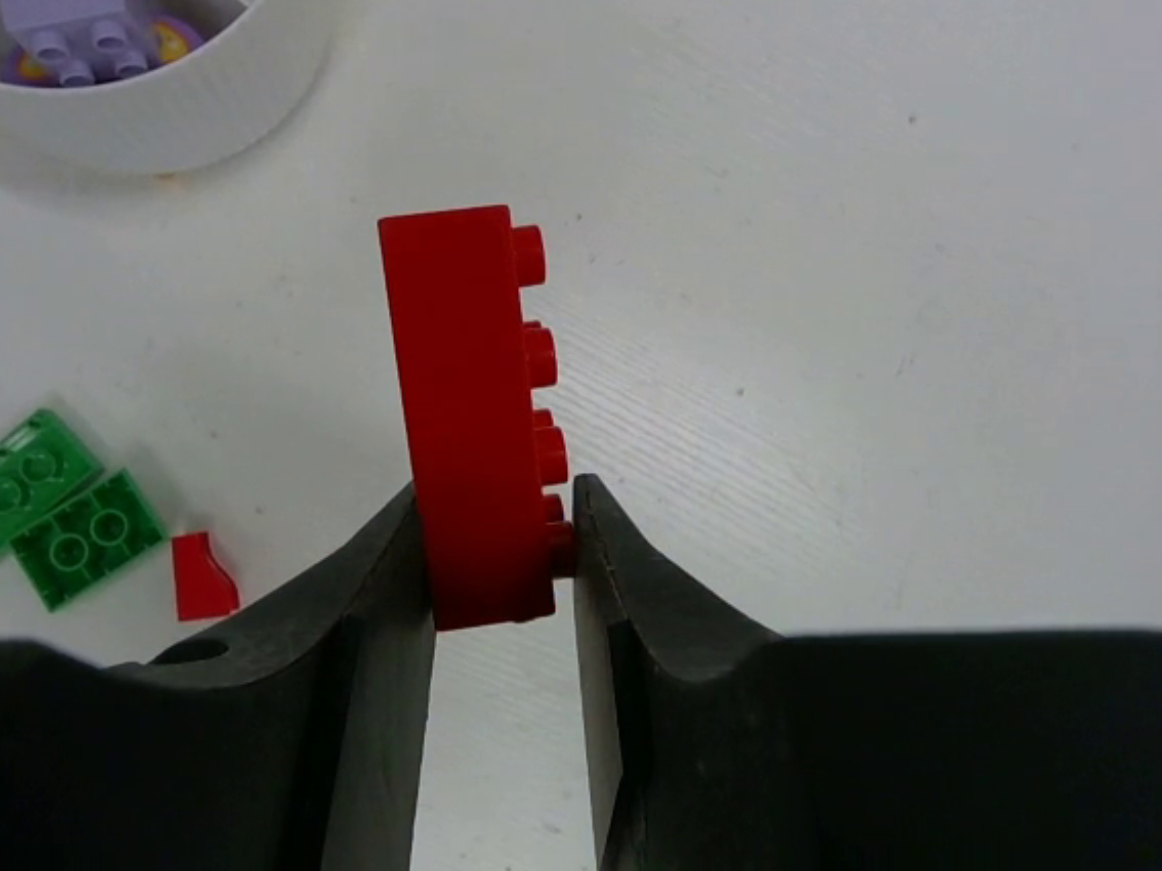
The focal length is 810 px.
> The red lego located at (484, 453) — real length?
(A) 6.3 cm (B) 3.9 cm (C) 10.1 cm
A
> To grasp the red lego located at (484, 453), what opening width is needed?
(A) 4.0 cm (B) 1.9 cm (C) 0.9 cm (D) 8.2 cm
B
